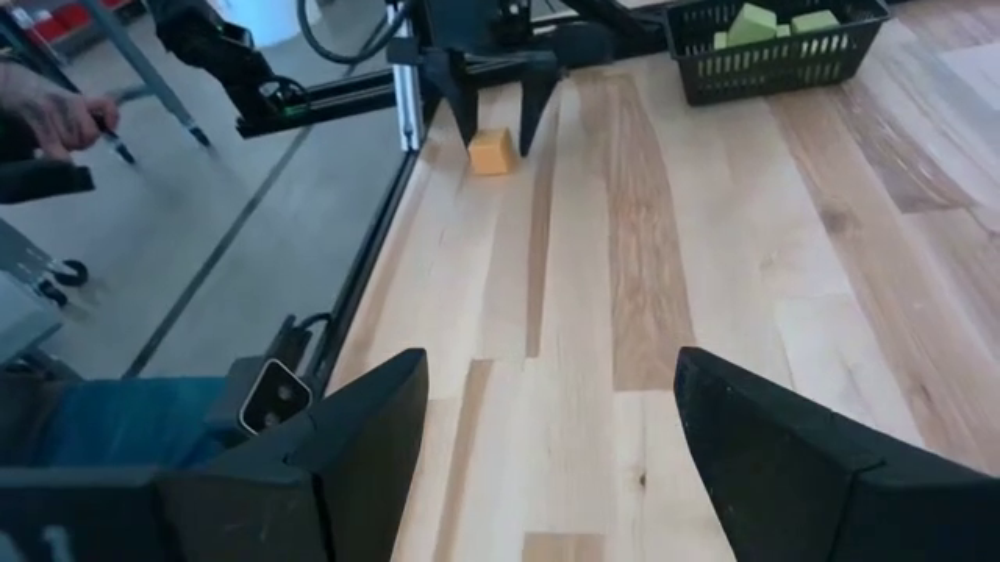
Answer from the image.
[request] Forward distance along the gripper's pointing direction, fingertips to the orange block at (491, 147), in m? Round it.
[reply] 0.35 m
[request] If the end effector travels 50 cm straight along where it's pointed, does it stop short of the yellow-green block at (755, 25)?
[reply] no
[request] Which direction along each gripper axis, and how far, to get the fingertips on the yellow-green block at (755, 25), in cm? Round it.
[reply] right 20 cm; up 11 cm; forward 37 cm
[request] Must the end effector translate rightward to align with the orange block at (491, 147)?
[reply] no
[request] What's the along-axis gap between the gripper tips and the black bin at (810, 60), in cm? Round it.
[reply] 34 cm
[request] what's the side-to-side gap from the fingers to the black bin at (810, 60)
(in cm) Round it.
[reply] right 23 cm
